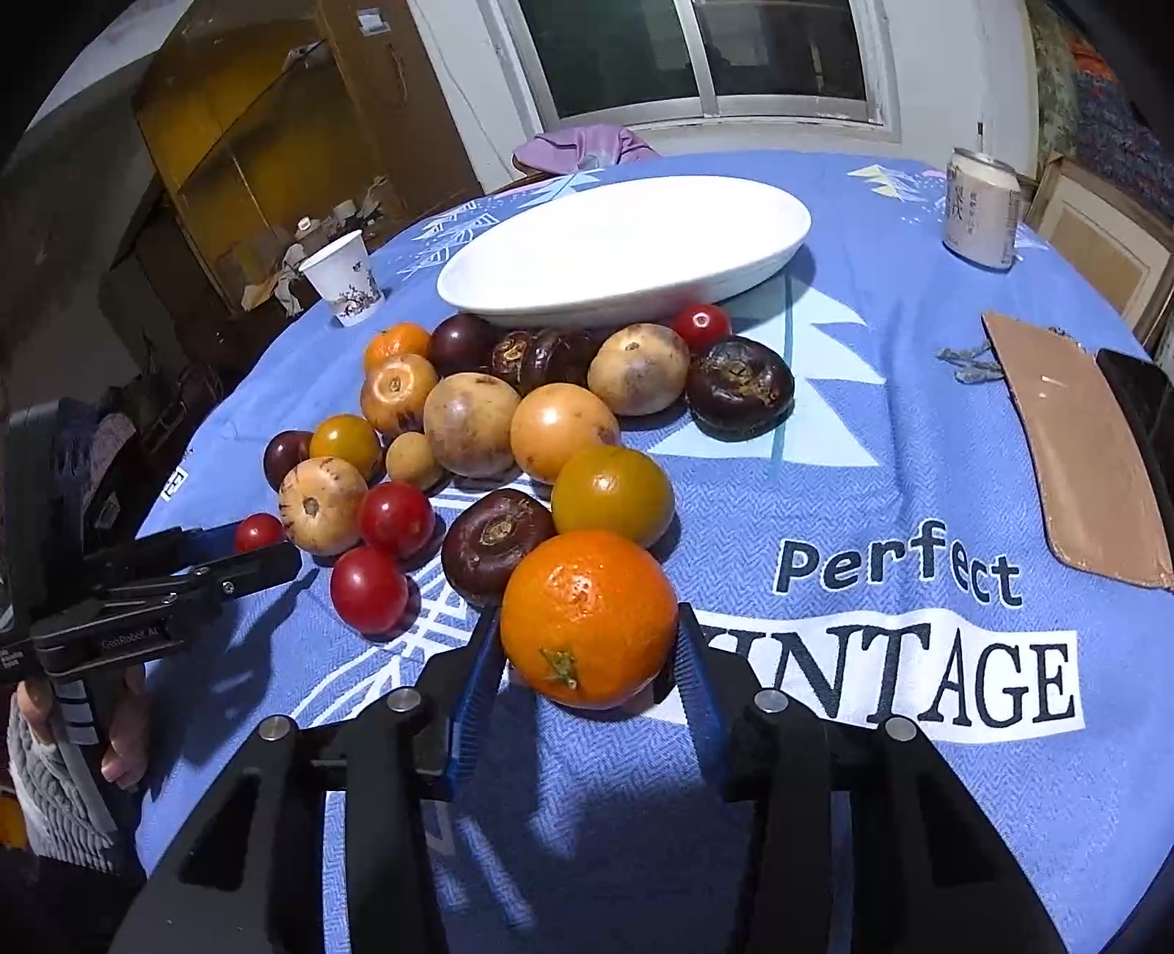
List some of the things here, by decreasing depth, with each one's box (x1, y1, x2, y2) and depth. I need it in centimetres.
purple cloth: [514, 124, 658, 175]; 92.6 cm
white paper cup: [298, 230, 384, 327]; 34.0 cm
white oval plate: [437, 176, 811, 327]; 28.7 cm
dark brown water chestnut: [429, 313, 497, 377]; 22.3 cm
dark brown water chestnut: [490, 330, 533, 388]; 21.2 cm
light brown potato: [360, 354, 439, 438]; 20.7 cm
red cherry tomato: [671, 305, 732, 353]; 18.7 cm
light brown potato: [385, 432, 445, 492]; 18.2 cm
dark brown water chestnut: [519, 329, 602, 395]; 17.6 cm
light brown potato: [588, 324, 690, 416]; 16.6 cm
light brown potato: [423, 372, 519, 478]; 16.6 cm
dark brown water chestnut: [685, 335, 795, 440]; 16.1 cm
red cherry tomato: [358, 481, 435, 558]; 15.8 cm
light brown potato: [511, 383, 620, 484]; 15.6 cm
dark brown water chestnut: [441, 488, 556, 606]; 14.3 cm
red cherry tomato: [329, 547, 409, 634]; 14.0 cm
yellow-green round fruit: [551, 445, 675, 547]; 12.7 cm

